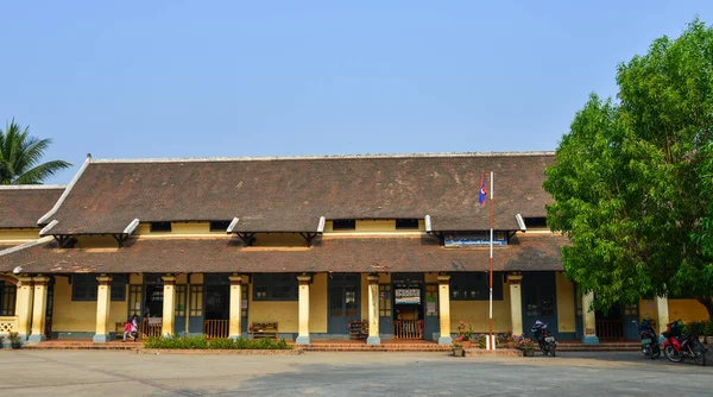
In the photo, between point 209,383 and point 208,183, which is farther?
point 208,183

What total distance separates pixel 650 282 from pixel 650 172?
9.48ft

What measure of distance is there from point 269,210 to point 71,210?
28.1ft

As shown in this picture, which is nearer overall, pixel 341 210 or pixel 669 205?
pixel 669 205

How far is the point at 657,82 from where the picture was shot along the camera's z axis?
16141 millimetres

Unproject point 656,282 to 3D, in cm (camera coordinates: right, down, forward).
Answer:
(795, 222, 1672)

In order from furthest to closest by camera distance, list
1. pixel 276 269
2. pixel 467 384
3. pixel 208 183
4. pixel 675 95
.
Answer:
pixel 208 183
pixel 276 269
pixel 675 95
pixel 467 384

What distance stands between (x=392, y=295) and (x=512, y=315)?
4744 millimetres

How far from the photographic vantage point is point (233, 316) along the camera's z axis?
23.6 metres

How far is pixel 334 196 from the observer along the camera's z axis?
27234mm

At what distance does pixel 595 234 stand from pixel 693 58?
501 centimetres

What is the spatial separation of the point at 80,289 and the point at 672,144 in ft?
73.3

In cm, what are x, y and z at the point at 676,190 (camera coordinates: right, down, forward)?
(796, -19, 1569)

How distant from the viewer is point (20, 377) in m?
13.2

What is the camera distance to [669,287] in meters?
16.7

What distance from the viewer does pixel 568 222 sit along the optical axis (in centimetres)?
1866

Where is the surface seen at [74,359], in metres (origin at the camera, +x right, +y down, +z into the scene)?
(-8.14, 4.65, 18.20)

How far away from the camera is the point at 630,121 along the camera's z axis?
54.7 ft

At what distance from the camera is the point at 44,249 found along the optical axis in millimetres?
25391

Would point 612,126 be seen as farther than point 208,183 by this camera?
No

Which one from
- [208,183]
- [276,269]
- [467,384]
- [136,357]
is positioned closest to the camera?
[467,384]

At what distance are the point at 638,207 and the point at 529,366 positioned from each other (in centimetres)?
532

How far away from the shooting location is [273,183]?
1127 inches
